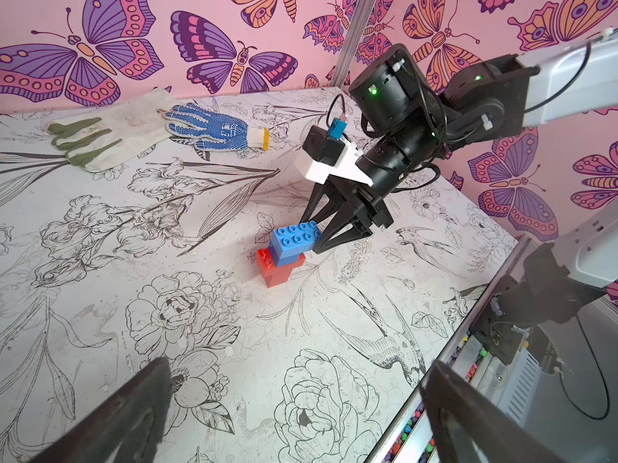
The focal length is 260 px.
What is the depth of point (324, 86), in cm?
93.6
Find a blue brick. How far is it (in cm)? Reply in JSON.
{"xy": [292, 240], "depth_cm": 33.1}
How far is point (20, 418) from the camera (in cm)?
24.1
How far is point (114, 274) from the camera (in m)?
0.339
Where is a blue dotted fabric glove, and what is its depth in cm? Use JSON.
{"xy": [220, 132], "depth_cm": 57.1}
